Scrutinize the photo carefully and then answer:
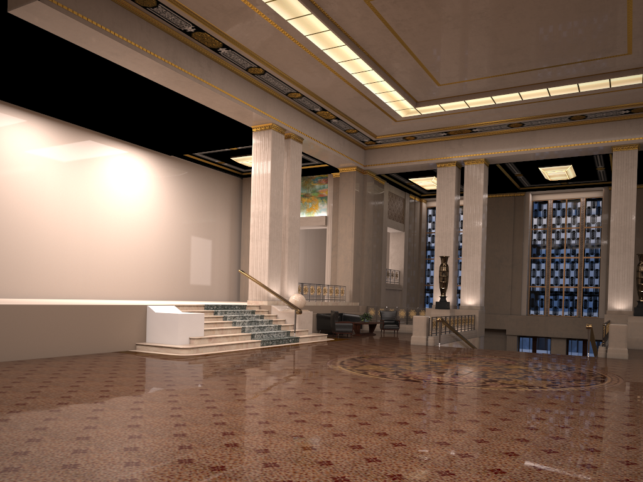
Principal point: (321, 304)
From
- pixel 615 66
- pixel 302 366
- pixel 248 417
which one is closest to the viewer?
pixel 248 417

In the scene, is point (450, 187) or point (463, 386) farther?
point (450, 187)

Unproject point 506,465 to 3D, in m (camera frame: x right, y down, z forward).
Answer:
(1.39, 1.22, 4.17)

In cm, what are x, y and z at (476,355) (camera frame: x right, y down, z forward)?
(362, 119, 1287)

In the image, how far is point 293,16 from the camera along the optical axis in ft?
39.3

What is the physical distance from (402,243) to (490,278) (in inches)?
176

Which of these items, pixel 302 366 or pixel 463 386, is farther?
pixel 302 366

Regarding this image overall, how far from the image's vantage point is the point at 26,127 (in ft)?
51.4

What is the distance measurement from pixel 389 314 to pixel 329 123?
708 centimetres

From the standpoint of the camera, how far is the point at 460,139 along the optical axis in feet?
65.5

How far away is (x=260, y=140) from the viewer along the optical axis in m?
16.6

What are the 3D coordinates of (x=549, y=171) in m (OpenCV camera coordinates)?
(8.76, -5.10, 21.24)

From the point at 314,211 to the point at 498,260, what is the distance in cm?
923

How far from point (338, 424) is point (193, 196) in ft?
58.9

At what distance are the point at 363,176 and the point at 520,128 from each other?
19.8 feet

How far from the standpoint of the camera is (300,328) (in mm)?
16004

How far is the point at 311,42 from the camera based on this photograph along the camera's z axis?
13212 millimetres

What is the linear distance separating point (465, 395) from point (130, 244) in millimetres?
14861

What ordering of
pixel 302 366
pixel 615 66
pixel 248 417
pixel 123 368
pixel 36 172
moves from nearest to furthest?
pixel 248 417 → pixel 123 368 → pixel 302 366 → pixel 615 66 → pixel 36 172

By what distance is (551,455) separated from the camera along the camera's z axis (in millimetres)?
4483

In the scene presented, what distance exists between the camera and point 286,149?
57.0 feet

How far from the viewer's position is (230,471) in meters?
3.87

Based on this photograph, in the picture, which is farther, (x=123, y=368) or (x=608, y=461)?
(x=123, y=368)
